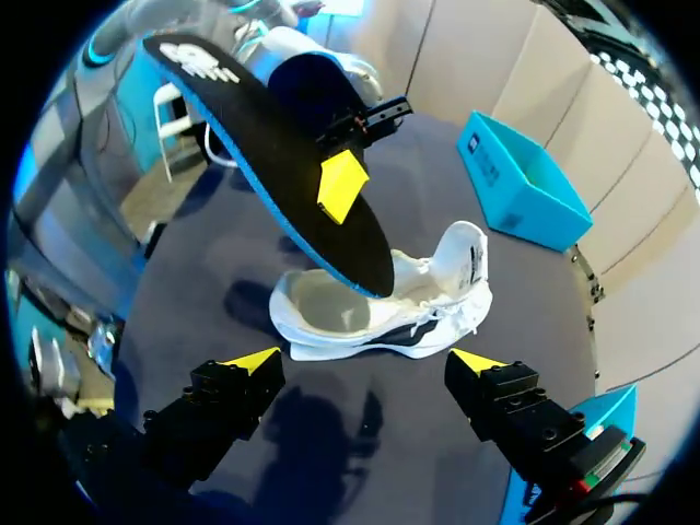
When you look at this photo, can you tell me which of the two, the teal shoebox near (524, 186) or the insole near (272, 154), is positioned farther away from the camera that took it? the teal shoebox
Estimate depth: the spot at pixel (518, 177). 34.2 cm
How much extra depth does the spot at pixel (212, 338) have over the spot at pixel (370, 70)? 3.6 cm
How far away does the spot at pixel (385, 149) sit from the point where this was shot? 52.2 cm
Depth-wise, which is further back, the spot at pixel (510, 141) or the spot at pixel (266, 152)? the spot at pixel (510, 141)
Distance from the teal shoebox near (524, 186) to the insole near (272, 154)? 42.3 cm
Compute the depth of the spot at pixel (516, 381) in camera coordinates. 6.0 cm
